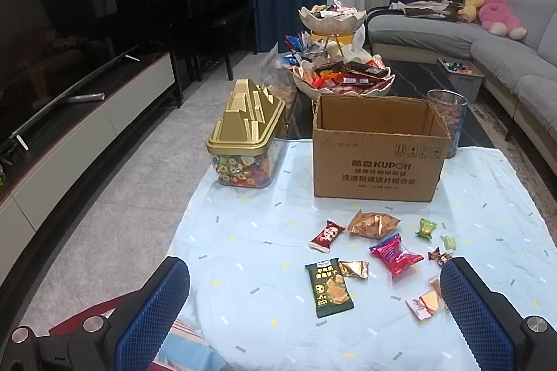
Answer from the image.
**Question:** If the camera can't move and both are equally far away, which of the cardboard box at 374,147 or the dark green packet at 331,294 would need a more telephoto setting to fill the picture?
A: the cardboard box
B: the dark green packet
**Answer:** B

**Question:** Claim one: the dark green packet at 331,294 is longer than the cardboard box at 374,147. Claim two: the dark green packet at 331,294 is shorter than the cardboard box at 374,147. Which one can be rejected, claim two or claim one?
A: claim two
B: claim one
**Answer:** B

